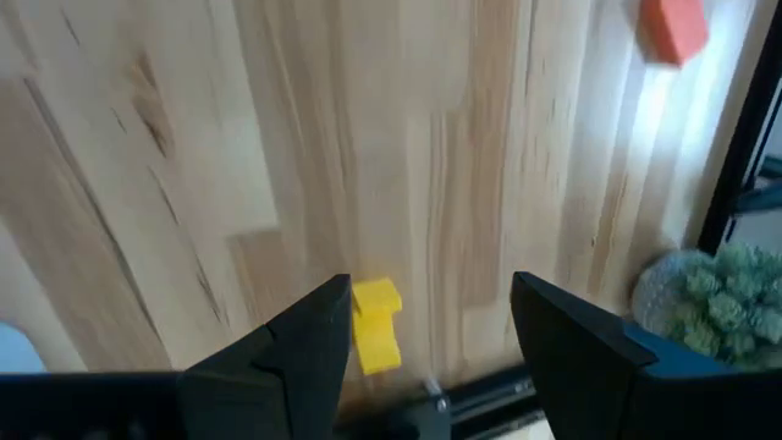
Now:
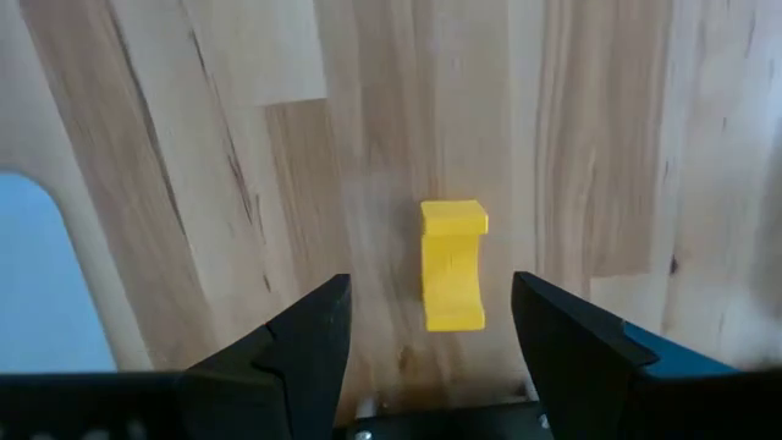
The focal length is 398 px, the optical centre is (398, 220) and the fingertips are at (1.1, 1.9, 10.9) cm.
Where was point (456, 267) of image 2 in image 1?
[378, 328]
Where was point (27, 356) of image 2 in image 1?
out of view
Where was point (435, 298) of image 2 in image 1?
[365, 347]
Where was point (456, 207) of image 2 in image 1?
[376, 288]
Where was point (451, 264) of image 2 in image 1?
[375, 327]
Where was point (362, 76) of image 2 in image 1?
[304, 208]
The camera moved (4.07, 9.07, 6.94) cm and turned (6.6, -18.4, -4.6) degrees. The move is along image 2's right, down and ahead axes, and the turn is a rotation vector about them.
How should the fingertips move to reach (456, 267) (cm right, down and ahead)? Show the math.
Match in image 1: (378, 328)
Lens distortion: small
Corrected for the turn = (378, 328) rotated by (-6.6, 18.4, 4.6) degrees = (499, 387)
Shift in y = 387 - 267 = 120 px
Pixels from centre = 387 - 220 = 167 px
Depth = (focal length × move down - pixels from centre × move ahead) / shift = (398 × 9.07 - 167 × 6.94) / 120 = (3609.86 - 1158.98) / 120 = 2450.88 / 120 = 20.4 cm
Right of the camera = (x - centre x) × depth / focal length = (456 - 398) × 20.4 / 398 = 3.0 cm
Down from the camera = (y - centre y) × depth / focal length = (267 - 220) × 20.4 / 398 = 2.4 cm
From the fingertips = (right, down, depth) - fingertips = (3.0, 2.4, 20.4) - (1.1, 1.9, 10.9) = (1.9, 0.5, 9.5) cm
Between the fingers? no
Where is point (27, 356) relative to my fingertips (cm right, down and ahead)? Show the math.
Match in image 1: out of view, so can't triangulate
Depth by eye ≈ 17.9 cm
Right of the camera ≈ -16.9 cm
Down from the camera ≈ 6.2 cm
From the fingertips = (right, down, depth) - fingertips = (-16.9, 6.2, 17.9) - (1.1, 1.9, 10.9) = (-18.0, 4.3, 7.0) cm
Between the fingers? no
